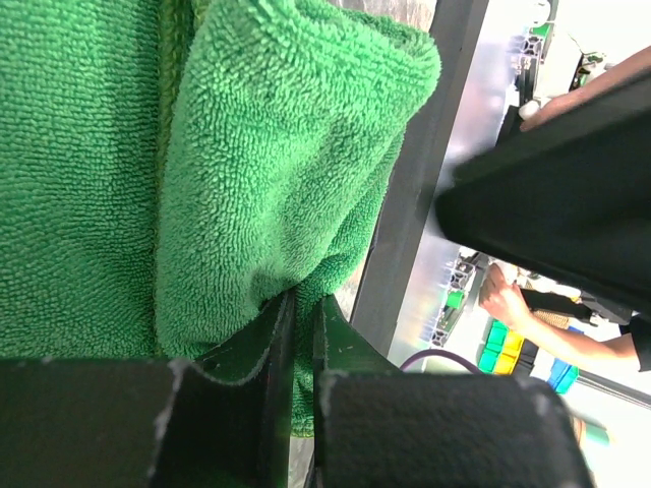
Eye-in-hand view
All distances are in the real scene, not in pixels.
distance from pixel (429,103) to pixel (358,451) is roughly 277mm
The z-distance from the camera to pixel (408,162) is 273mm.
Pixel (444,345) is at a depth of 788mm.
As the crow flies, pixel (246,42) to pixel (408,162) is 215mm.
